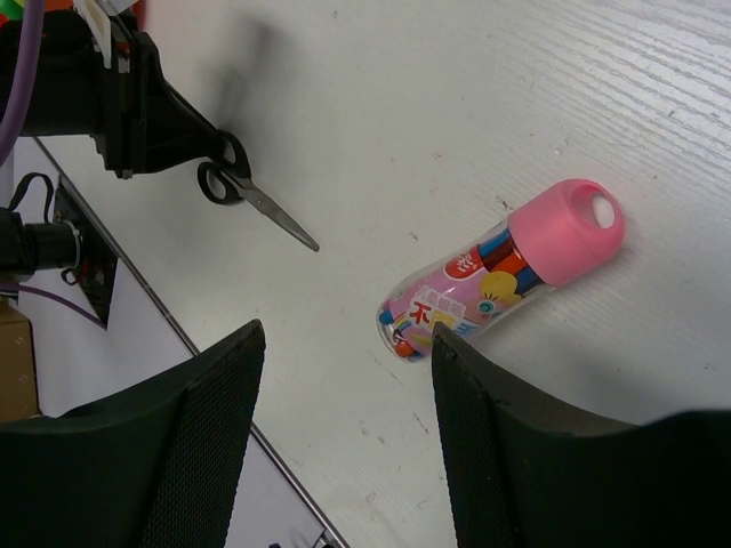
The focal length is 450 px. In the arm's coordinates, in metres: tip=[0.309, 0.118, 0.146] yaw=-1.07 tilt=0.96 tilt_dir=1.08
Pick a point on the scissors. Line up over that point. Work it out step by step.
Scissors: pixel (237, 183)
Where the gripper would land: (471, 295)
Gap right in the picture ≈ -0.234 m
Gap up in the picture ≈ 0.068 m
Picture right, in the arm's axes = (cos(yaw), sin(yaw)) = (cos(-1.07), sin(-1.07)) = (0.480, -0.877)
Picture up, in the arm's axes = (-sin(yaw), cos(yaw)) = (0.877, 0.480)
Move = gap right × picture right + gap up × picture up = -0.234 × (0.480, -0.877) + 0.068 × (0.877, 0.480) = (-0.053, 0.238) m
New position = tip + move = (0.309, 0.118) + (-0.053, 0.238) = (0.256, 0.356) m
Length of the move = √((-0.053)² + 0.238²) = 0.244 m
Lined up to begin with (within 0.02 m)? 0.244 ≥ 0.02, so no
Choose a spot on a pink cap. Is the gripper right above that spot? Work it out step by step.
Pink cap: pixel (556, 233)
Where the gripper would land: (471, 295)
Gap right in the picture ≈ 0.039 m
Gap up in the picture ≈ 0.032 m
Picture right, in the arm's axes = (cos(yaw), sin(yaw)) = (cos(-1.07), sin(-1.07)) = (0.480, -0.877)
Picture up, in the arm's axes = (-sin(yaw), cos(yaw)) = (0.877, 0.480)
Move = gap right × picture right + gap up × picture up = 0.039 × (0.480, -0.877) + 0.032 × (0.877, 0.480) = (0.047, -0.019) m
New position = tip + move = (0.309, 0.118) + (0.047, -0.019) = (0.356, 0.099) m
Length of the move = √(0.047² + (-0.019)²) = 0.051 m
Lined up (within 0.02 m)? 0.051 ≥ 0.02, so no
